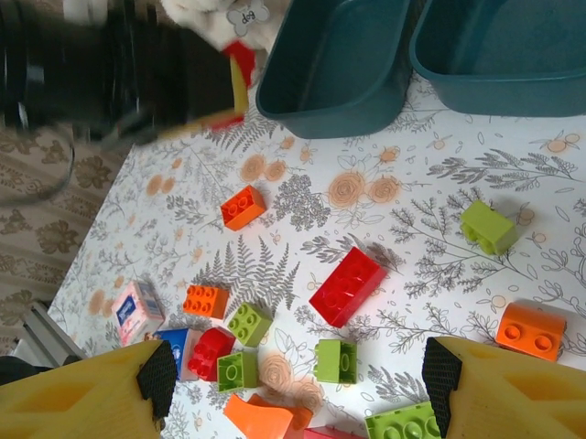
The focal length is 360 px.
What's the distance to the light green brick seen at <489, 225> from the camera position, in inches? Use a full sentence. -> The range from the camera to the light green brick seen at <489, 225> is 10 inches.
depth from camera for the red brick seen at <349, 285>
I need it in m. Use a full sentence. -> Seen from the camera, the red brick seen at <349, 285> lies at a depth of 0.30 meters.
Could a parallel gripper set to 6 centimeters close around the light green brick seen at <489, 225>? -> Yes
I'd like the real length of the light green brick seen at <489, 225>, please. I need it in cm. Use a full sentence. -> The actual length of the light green brick seen at <489, 225> is close to 4 centimeters.
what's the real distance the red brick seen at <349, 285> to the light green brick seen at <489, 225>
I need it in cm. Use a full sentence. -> A straight line from the red brick seen at <349, 285> to the light green brick seen at <489, 225> would be 12 centimeters long.
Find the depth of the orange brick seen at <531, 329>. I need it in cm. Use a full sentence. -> The depth of the orange brick seen at <531, 329> is 21 centimeters.
